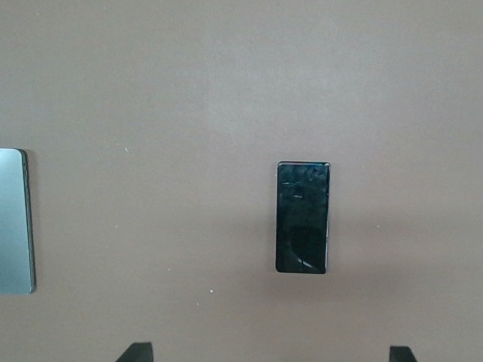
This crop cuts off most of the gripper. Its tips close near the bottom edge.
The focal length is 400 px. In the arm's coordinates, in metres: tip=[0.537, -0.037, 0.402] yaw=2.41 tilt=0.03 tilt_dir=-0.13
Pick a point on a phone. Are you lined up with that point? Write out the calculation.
Phone: at (302, 197)
Spot straight below the gripper: (297, 214)
Offset right in the picture ≈ 0.007 m
Offset up in the picture ≈ 0.025 m
Picture right, in the arm's axes = (cos(yaw), sin(yaw)) = (cos(2.41), sin(2.41)) = (-0.744, 0.668)
Picture up, in the arm's axes = (-sin(yaw), cos(yaw)) = (-0.668, -0.744)
Move = offset right · picture right + offset up · picture up = 0.007 · (-0.744, 0.668) + 0.025 · (-0.668, -0.744) = (-0.022, -0.014) m
New position = tip + move = (0.537, -0.037) + (-0.022, -0.014) = (0.515, -0.051) m
Length of the move = √((-0.022)² + (-0.014)²) = 0.026 m
Lined up (within 0.02 m)? 0.026 ≥ 0.02, so no
